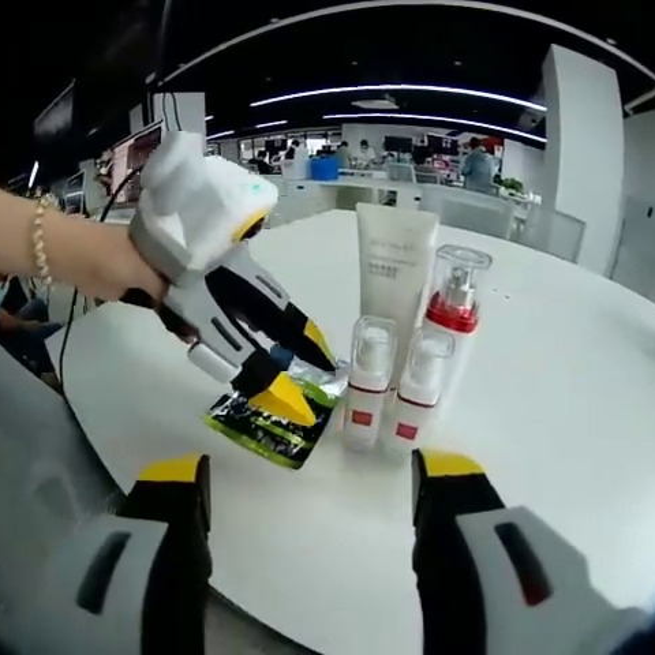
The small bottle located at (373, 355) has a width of 2.7 cm.
